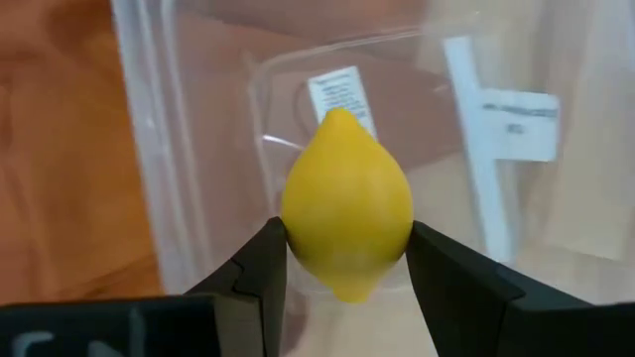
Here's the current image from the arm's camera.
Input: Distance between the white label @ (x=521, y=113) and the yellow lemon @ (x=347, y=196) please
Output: 13 centimetres.
